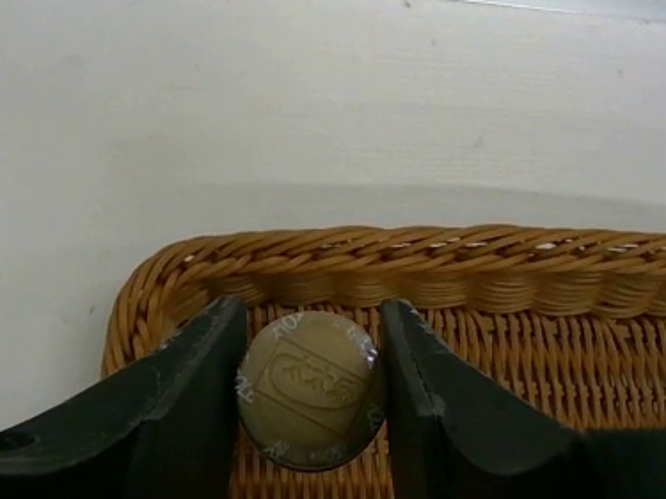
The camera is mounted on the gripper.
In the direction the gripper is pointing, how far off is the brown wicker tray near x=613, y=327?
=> Roughly 8.4 centimetres.
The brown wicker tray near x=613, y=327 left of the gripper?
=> no
